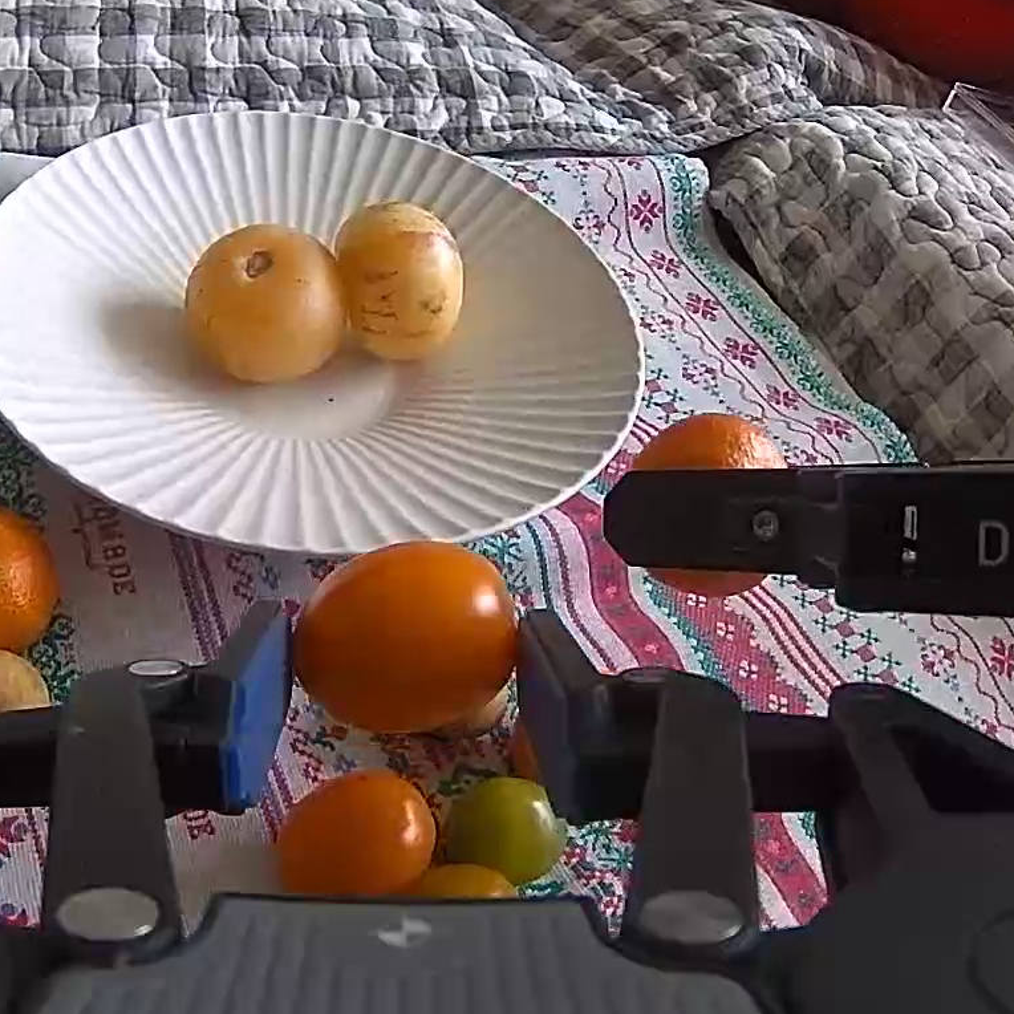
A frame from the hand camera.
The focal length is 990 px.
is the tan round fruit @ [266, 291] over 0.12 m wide No.
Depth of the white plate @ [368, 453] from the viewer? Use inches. 11.7 in.
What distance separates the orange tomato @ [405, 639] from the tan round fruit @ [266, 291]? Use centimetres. 17.1 cm.
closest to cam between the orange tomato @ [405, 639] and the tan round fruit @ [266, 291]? The orange tomato.
